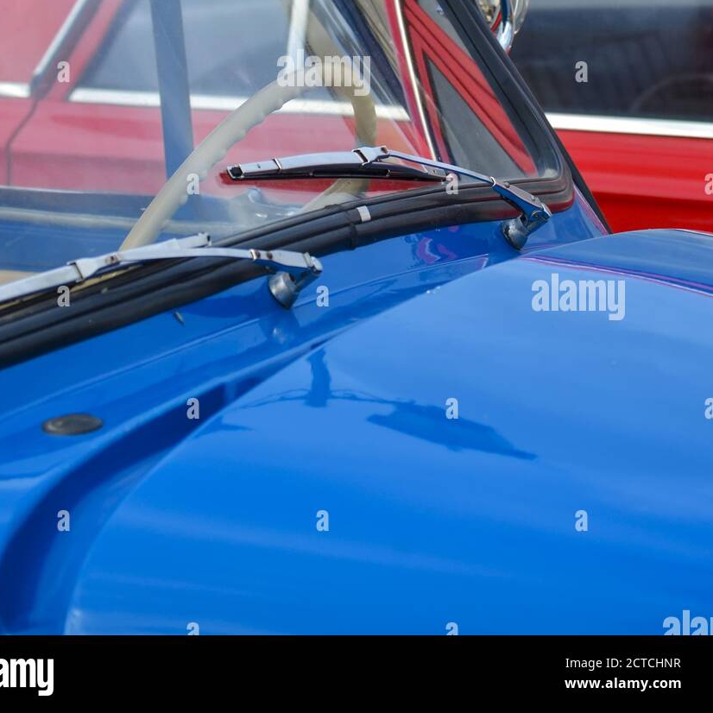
Estimate depth: the windshield wiper at (397, 171). In m, please.
Answer: 2.01 metres
What's the camera depth reading for the steering wheel in m?
Answer: 1.95 metres
